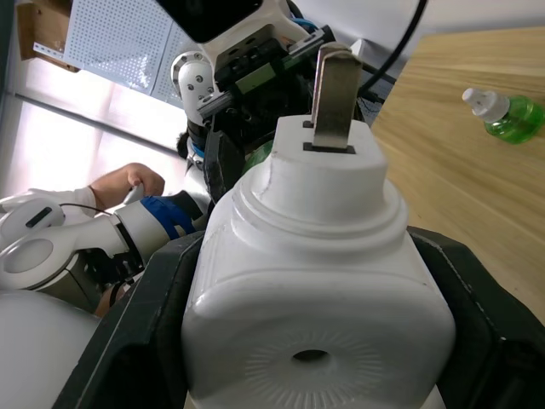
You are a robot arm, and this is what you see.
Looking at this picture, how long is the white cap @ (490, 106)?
About 4.4 centimetres

